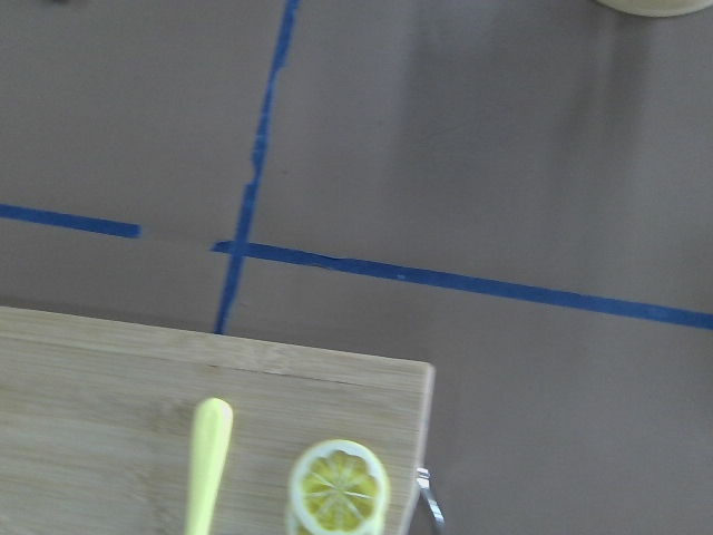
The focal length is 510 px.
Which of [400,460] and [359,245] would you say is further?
[359,245]

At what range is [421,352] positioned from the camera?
0.333 m

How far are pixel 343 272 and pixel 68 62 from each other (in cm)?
25.5

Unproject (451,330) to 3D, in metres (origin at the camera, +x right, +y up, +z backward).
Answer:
(0.061, -0.042, -0.333)

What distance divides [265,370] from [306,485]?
73mm

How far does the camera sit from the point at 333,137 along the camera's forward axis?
0.353 meters

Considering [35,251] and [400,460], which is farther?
[35,251]

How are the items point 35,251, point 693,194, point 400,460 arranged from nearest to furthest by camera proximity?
point 400,460 < point 693,194 < point 35,251

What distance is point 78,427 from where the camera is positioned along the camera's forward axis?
33.8cm

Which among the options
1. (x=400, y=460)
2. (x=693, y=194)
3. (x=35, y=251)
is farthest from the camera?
(x=35, y=251)

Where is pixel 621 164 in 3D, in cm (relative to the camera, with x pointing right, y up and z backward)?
(17.2, 6.6, -33.6)

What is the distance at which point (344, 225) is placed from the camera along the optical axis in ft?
1.134

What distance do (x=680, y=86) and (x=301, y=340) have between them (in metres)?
0.301

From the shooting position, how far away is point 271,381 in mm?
323

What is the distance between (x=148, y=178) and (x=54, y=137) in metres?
0.079

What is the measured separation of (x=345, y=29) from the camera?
1.185 feet

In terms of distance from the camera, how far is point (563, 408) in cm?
32.3

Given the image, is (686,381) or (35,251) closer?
(686,381)

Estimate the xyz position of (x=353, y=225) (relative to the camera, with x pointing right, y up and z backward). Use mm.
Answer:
(-3, 27, -345)

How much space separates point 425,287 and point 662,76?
21.1 centimetres

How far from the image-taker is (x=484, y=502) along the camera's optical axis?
32.0cm

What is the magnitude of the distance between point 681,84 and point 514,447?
26.1 cm

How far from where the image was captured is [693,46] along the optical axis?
0.341 meters
